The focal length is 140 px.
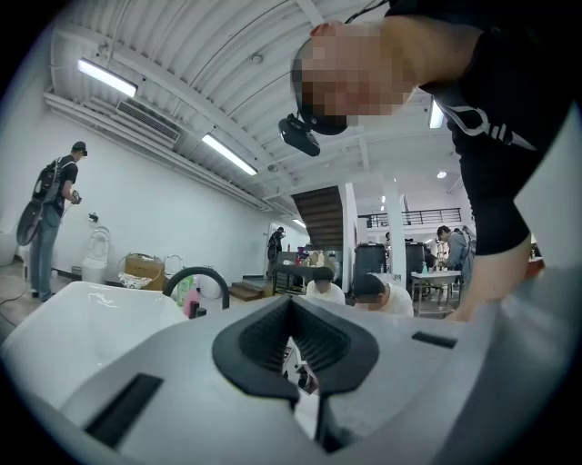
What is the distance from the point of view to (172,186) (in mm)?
2278

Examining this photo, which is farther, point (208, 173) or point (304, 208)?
point (304, 208)

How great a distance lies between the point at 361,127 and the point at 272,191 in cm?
266.1

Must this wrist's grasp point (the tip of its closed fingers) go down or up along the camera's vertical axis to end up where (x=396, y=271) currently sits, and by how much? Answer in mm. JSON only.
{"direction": "down", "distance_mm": 565}

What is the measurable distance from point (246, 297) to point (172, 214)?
2.39 meters

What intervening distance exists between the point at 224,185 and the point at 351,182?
2.90 metres

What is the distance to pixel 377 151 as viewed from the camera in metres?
2.07

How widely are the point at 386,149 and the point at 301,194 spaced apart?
2313 millimetres

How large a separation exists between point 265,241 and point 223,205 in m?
1.98

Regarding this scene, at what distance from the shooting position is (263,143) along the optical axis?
2230mm

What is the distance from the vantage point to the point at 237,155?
6.914 ft

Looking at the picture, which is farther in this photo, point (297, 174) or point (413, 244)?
point (297, 174)

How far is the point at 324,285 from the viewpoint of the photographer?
1249 mm

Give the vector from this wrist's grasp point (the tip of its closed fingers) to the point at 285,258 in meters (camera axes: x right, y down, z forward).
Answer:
(-0.145, 0.563, 2.985)

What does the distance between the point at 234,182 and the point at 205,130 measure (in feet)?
5.67

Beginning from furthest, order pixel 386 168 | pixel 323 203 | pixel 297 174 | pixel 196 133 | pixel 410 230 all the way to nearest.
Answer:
pixel 410 230 → pixel 323 203 → pixel 297 174 → pixel 386 168 → pixel 196 133

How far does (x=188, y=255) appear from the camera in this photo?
8.636ft

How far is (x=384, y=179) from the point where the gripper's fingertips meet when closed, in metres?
2.91

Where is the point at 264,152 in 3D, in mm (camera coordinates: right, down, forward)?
(-506, -1503, 2343)

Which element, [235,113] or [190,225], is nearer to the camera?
[235,113]

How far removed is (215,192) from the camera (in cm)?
321.6

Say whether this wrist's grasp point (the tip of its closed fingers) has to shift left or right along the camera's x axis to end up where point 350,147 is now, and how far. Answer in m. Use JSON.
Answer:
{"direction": "right", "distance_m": 1.069}

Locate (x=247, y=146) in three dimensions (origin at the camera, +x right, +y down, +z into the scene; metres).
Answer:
(-0.734, -1.449, 2.053)

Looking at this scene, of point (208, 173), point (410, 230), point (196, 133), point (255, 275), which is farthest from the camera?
point (410, 230)

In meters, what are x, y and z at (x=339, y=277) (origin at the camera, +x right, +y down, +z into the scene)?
(1.027, 0.973, 2.724)

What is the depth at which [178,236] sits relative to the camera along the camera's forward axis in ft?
8.04

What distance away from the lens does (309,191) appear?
3.58m
